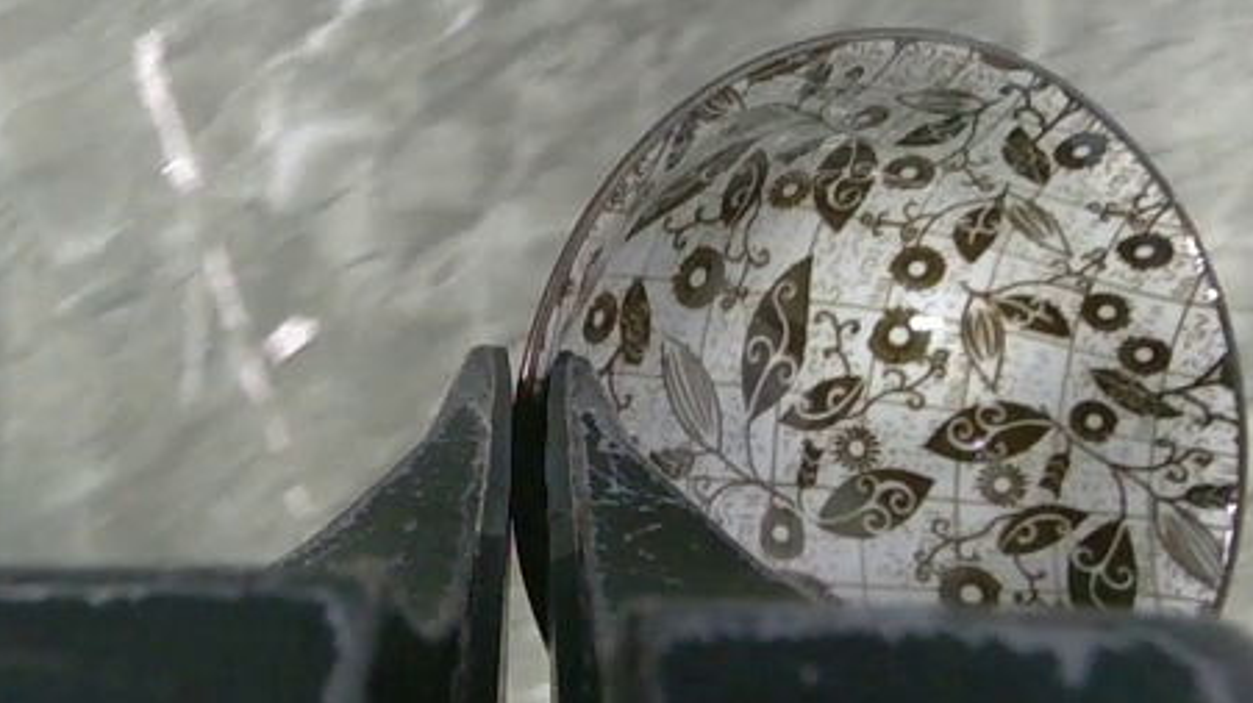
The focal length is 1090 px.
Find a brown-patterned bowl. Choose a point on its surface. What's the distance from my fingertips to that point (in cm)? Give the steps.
Where the fingertips would meet: pixel (556, 386), depth ≈ 14.9 cm
Brown-patterned bowl: pixel (887, 295), depth ≈ 18.9 cm
Forward = object depth - fingertip depth = 18.9 - 14.9 = 4.0 cm
Right of the fingertips ≈ 5.8 cm
Down from the fingertips ≈ -1.1 cm
Straight-line distance = √(forward² + right² + down²) = √(4.0² + 5.8² + (-1.1)²) = 7.1 cm
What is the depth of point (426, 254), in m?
0.208
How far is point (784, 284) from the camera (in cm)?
18.9
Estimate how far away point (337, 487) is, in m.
0.208
